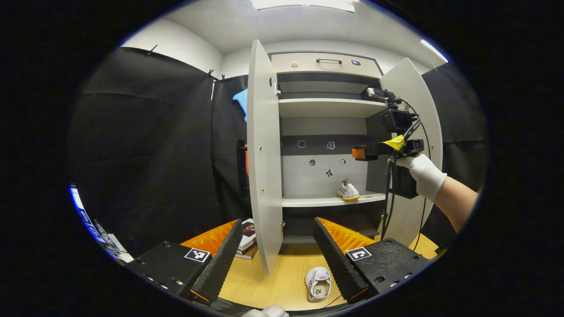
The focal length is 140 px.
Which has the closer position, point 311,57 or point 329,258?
point 329,258

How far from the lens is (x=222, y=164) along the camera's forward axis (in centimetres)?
93.2

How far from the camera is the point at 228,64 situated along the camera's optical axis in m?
1.24

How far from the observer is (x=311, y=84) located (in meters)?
0.55

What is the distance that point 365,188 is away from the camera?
669mm

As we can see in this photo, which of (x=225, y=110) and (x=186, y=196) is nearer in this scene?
(x=186, y=196)

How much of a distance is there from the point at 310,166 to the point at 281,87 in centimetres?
46.6

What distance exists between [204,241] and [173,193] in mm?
778

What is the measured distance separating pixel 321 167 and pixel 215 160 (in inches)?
28.21

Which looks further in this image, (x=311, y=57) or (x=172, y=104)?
(x=172, y=104)

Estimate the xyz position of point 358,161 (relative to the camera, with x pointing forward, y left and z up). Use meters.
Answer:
(0.664, -0.413, -0.006)

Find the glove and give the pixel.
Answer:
(423, 171)

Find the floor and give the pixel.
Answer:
[282,281]

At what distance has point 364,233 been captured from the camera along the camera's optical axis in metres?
0.45

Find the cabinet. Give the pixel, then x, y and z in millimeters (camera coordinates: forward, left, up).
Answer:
(328, 108), at (516, -197, 245)

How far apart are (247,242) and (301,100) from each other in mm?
713

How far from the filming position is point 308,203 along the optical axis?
468 mm

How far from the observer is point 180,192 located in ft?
2.18

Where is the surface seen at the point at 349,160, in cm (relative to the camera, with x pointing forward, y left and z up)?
(67.0, -36.0, -0.1)

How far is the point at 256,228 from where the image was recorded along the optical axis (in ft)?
0.79
